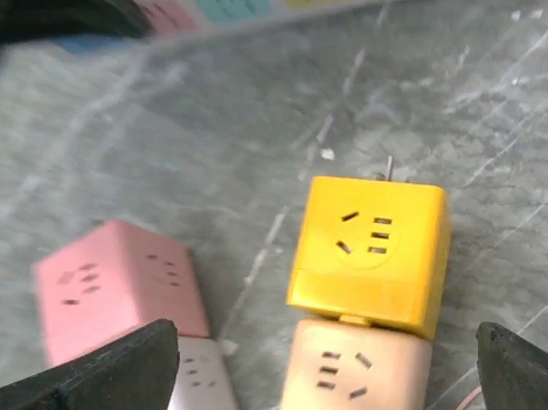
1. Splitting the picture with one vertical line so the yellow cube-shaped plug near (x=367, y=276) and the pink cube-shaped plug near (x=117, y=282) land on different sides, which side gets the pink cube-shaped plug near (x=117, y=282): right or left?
left
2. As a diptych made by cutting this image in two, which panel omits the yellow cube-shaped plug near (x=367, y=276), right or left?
left
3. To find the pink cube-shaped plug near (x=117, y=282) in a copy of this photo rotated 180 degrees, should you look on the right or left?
right
